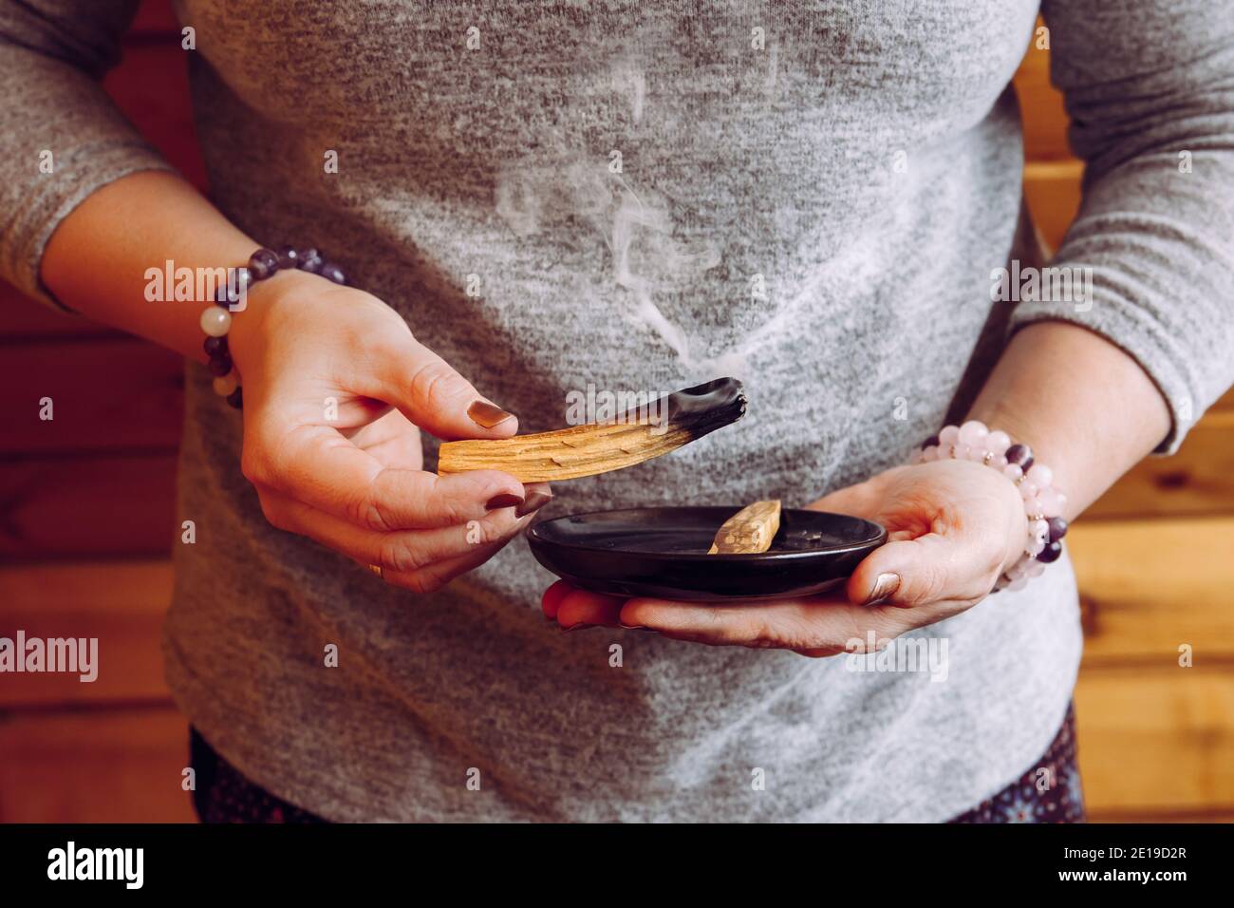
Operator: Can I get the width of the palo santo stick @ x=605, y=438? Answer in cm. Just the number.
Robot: 1.7
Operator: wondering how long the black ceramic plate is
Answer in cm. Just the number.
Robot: 11.4
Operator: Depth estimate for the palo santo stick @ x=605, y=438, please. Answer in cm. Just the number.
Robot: 47.6
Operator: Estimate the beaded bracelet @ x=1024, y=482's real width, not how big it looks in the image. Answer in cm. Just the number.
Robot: 6.3
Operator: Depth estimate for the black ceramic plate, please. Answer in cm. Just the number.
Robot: 42.4
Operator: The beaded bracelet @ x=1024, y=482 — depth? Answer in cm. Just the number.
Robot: 51.8
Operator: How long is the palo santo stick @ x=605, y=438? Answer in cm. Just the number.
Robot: 10.9
